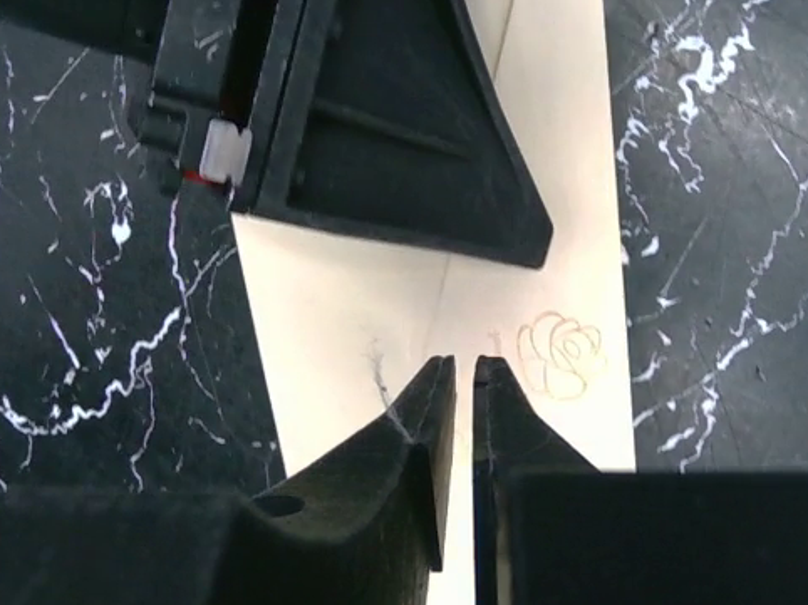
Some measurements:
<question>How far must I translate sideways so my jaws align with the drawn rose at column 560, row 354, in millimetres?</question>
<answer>26 mm to the right.</answer>
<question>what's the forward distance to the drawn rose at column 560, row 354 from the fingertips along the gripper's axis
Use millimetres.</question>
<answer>Approx. 37 mm.</answer>
